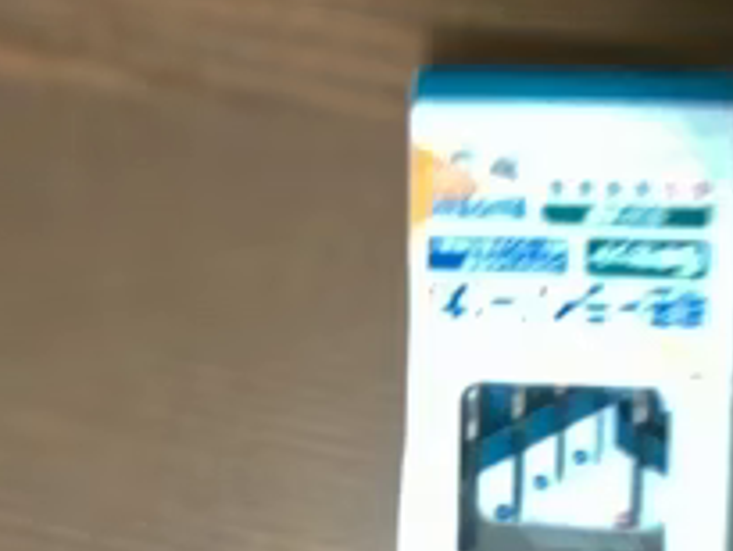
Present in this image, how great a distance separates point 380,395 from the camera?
0.295 meters

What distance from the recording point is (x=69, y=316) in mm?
314

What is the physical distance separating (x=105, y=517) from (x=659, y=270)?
159 mm

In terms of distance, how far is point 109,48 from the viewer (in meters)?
0.313

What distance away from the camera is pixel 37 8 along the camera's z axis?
318 millimetres

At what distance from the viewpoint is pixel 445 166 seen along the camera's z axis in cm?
26.9

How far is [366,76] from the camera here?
29.8cm

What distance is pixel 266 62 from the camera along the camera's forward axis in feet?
0.996

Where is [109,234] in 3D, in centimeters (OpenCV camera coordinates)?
(-6.5, -1.0, 31.2)

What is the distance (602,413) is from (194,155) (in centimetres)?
12.3

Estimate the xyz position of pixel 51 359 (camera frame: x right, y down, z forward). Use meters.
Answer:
(-0.081, 0.023, 0.315)

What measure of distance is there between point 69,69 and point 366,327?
101mm

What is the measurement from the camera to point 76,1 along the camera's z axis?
31.6 cm

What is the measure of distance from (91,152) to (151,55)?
0.096 feet

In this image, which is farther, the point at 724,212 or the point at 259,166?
the point at 259,166

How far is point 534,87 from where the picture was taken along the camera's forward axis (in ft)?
0.873

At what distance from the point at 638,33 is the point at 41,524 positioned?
0.653ft

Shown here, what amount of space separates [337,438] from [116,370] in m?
0.061

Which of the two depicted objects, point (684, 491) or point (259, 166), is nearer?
point (684, 491)

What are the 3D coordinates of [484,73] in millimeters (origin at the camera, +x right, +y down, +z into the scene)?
(28, -45, 270)
